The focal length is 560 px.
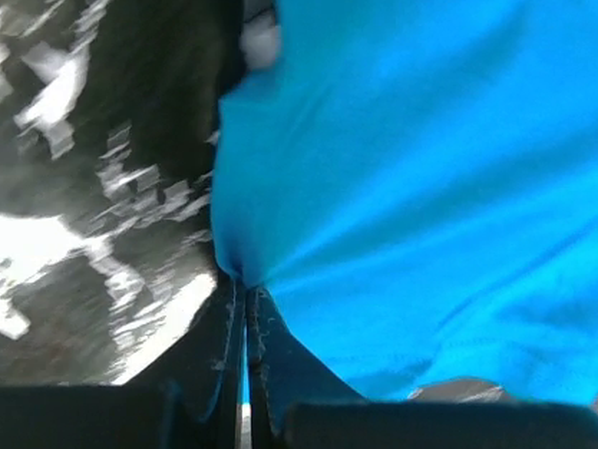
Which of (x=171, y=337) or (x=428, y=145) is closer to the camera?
(x=428, y=145)

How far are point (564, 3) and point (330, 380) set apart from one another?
0.300 ft

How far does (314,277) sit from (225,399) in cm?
8.2

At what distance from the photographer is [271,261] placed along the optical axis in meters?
0.143

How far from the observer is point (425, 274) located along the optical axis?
16.5cm

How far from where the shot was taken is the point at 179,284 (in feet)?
0.484

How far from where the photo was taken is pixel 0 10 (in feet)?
0.302

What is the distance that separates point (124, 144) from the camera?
0.115 meters

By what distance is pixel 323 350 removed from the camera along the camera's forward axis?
179mm

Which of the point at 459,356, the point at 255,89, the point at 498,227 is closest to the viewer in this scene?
the point at 255,89

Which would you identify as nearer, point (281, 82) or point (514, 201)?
point (281, 82)

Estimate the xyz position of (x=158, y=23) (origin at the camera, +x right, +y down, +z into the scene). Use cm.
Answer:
(-2.6, -3.7, 10.1)

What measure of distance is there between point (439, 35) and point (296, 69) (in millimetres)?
30

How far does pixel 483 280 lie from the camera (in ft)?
0.568

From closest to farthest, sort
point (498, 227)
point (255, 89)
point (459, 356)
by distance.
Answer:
1. point (255, 89)
2. point (498, 227)
3. point (459, 356)

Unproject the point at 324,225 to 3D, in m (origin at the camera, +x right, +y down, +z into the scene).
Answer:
(0.006, 0.000, 0.139)

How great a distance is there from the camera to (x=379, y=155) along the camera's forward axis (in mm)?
131

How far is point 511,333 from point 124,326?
129 mm

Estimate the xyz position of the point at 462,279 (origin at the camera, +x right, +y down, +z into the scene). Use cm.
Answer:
(4.8, 1.6, 17.0)

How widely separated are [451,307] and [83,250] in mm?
112

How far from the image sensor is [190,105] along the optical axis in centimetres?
11.3

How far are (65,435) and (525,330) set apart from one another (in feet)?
0.624
